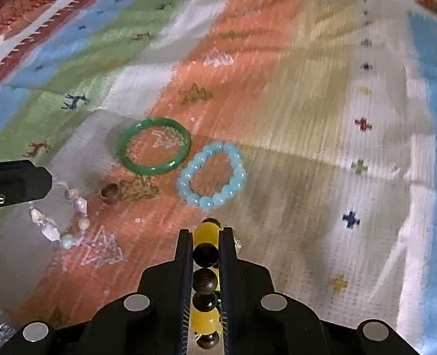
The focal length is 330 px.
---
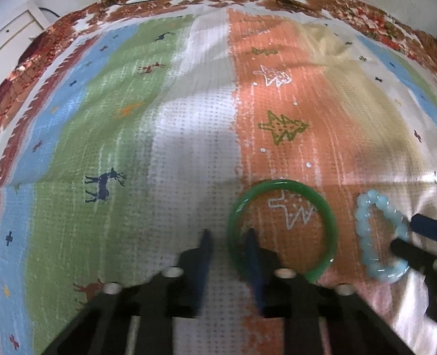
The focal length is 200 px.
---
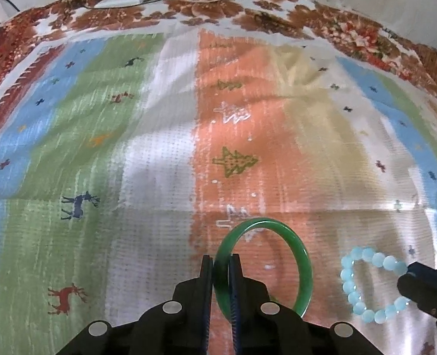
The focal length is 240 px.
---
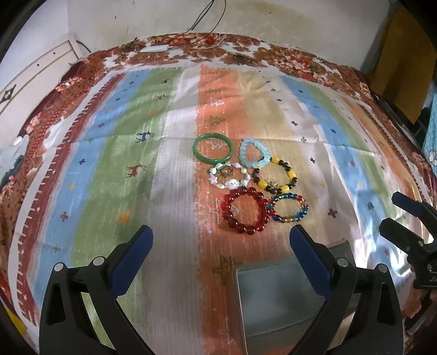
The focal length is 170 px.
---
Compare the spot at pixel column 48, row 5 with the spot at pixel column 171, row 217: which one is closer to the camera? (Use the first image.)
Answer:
spot at pixel column 171, row 217
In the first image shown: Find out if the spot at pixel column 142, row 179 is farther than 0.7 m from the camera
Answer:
No.
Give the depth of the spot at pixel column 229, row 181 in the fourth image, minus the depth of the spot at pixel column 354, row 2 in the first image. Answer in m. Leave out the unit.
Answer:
-0.228
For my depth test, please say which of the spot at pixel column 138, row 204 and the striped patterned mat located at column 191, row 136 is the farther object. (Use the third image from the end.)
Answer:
striped patterned mat located at column 191, row 136
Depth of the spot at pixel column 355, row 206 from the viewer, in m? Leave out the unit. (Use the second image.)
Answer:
0.122
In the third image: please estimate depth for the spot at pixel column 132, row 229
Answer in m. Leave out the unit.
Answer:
0.178
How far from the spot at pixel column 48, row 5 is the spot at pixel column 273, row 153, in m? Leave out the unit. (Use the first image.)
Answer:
0.626
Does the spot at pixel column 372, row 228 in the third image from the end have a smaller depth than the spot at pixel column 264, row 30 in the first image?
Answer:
Yes.
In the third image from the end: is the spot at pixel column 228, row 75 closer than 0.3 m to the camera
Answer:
Yes.
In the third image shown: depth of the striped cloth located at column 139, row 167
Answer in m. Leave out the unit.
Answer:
0.213
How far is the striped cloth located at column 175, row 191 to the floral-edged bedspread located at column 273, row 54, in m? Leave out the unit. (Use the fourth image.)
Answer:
0.859
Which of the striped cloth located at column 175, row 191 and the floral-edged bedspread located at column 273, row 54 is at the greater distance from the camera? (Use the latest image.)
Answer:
floral-edged bedspread
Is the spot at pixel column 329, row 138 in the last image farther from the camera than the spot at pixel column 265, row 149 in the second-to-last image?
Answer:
Yes.
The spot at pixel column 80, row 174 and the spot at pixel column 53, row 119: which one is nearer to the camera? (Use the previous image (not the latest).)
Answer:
spot at pixel column 80, row 174
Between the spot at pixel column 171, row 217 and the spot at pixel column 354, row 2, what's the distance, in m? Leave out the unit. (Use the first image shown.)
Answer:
0.491
